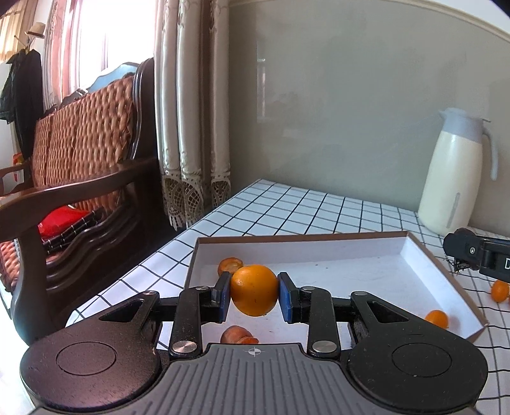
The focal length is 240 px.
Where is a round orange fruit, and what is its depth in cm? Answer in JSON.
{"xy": [254, 284], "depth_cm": 12.9}
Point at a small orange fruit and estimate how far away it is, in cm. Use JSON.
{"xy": [438, 317], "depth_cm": 19.1}
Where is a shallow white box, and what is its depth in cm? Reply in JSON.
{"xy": [392, 265], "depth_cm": 31.6}
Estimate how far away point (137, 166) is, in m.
0.587
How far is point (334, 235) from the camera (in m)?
0.318
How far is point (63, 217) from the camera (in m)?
0.647
